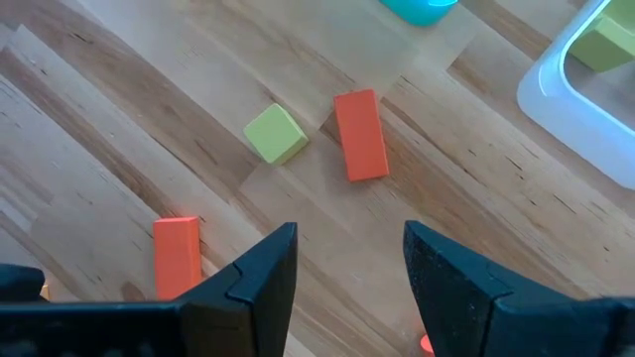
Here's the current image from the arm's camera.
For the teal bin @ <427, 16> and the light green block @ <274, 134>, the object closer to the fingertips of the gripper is the light green block.
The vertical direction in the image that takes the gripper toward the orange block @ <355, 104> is up.
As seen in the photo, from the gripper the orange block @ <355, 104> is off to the right.
